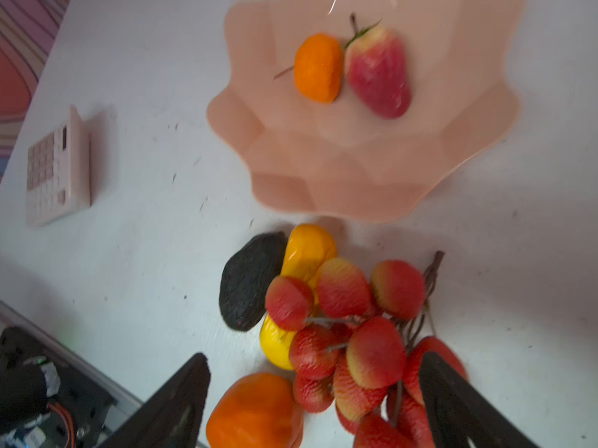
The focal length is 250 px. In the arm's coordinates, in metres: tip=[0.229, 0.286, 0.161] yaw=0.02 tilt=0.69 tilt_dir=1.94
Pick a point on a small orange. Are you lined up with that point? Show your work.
Small orange: at (318, 58)
Where the gripper would land if lowered vertically: (343, 321)
Offset right in the picture ~ -0.018 m
Offset up in the picture ~ 0.207 m
Picture right, in the arm's axes = (cos(yaw), sin(yaw)) = (cos(0.02), sin(0.02)) = (1.000, 0.020)
Picture up, in the arm's axes = (-sin(yaw), cos(yaw)) = (-0.020, 1.000)
Move = offset right * picture right + offset up * picture up = -0.018 * (1.000, 0.020) + 0.207 * (-0.020, 1.000) = (-0.022, 0.207) m
New position = tip + move = (0.229, 0.286) + (-0.022, 0.207) = (0.207, 0.493) m
Length of the move = sqrt((-0.022)**2 + 0.207**2) = 0.208 m
Lined up (within 0.02 m)? 0.208 >= 0.02, so no
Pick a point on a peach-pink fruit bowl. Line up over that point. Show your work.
Peach-pink fruit bowl: at (333, 161)
Where the gripper would land if lowered vertically: (343, 321)
Offset right in the picture ~ -0.013 m
Offset up in the picture ~ 0.132 m
Picture right, in the arm's axes = (cos(yaw), sin(yaw)) = (cos(0.02), sin(0.02)) = (1.000, 0.020)
Picture up, in the arm's axes = (-sin(yaw), cos(yaw)) = (-0.020, 1.000)
Move = offset right * picture right + offset up * picture up = -0.013 * (1.000, 0.020) + 0.132 * (-0.020, 1.000) = (-0.016, 0.132) m
New position = tip + move = (0.229, 0.286) + (-0.016, 0.132) = (0.213, 0.418) m
Length of the move = sqrt((-0.016)**2 + 0.132**2) = 0.133 m
Lined up before the move (within 0.02 m)? 0.133 >= 0.02, so no
